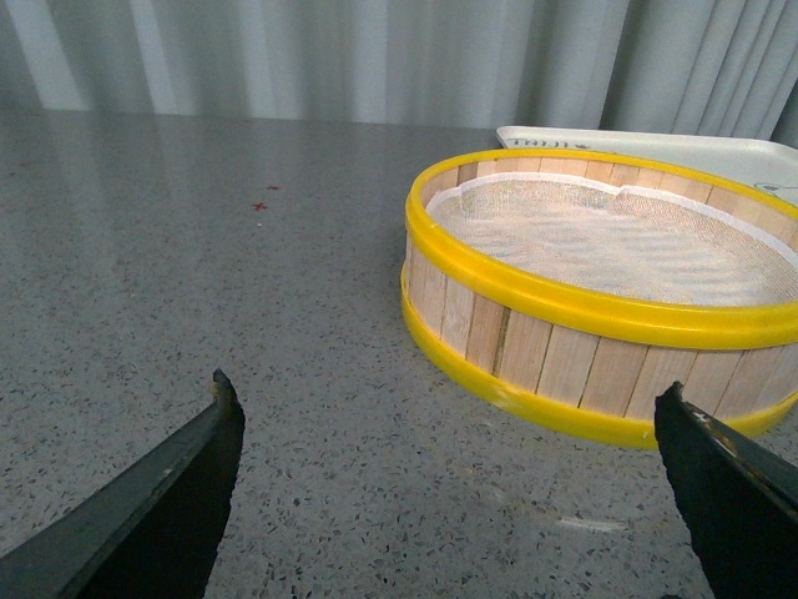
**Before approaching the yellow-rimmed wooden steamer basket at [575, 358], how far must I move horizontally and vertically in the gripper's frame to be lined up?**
right 6.1 centimetres, then down 4.6 centimetres

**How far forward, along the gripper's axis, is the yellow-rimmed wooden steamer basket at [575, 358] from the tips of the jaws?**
about 8.1 centimetres

